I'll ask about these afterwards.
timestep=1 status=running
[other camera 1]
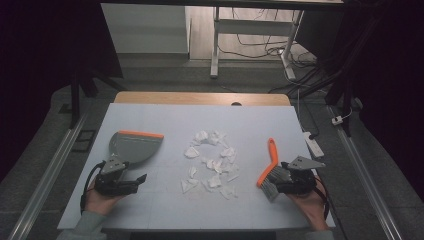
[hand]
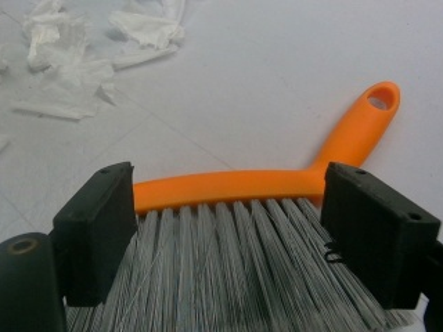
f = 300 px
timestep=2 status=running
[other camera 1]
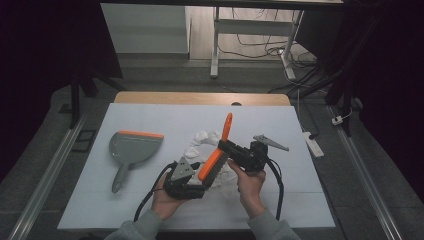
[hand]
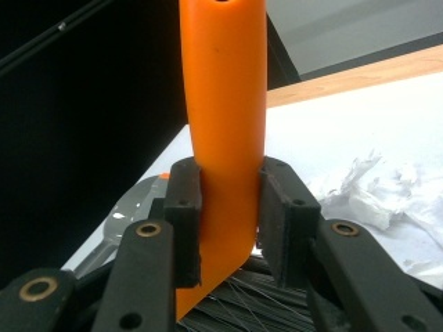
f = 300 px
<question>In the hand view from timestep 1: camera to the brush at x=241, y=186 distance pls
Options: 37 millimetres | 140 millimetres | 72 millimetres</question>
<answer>140 millimetres</answer>
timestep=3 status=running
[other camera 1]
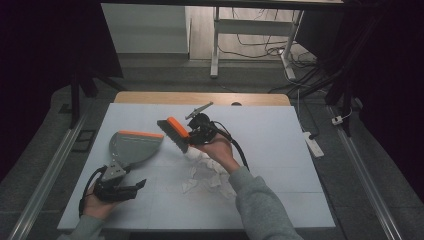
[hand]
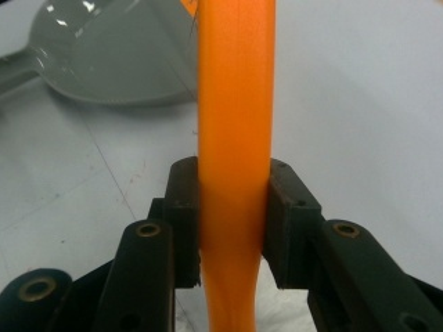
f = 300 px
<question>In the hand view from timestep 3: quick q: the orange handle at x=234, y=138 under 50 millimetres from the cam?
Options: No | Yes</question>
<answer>No</answer>
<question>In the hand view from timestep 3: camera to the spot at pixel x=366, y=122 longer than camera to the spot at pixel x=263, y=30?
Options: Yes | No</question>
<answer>Yes</answer>
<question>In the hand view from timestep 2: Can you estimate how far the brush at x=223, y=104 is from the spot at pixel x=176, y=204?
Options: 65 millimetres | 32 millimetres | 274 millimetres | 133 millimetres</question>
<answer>32 millimetres</answer>
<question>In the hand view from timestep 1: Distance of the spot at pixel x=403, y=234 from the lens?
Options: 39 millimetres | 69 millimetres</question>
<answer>69 millimetres</answer>
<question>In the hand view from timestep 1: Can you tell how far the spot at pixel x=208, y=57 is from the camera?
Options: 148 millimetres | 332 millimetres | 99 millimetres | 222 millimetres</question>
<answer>222 millimetres</answer>
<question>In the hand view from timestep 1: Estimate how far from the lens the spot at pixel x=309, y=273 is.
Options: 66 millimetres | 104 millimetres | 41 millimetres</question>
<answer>104 millimetres</answer>
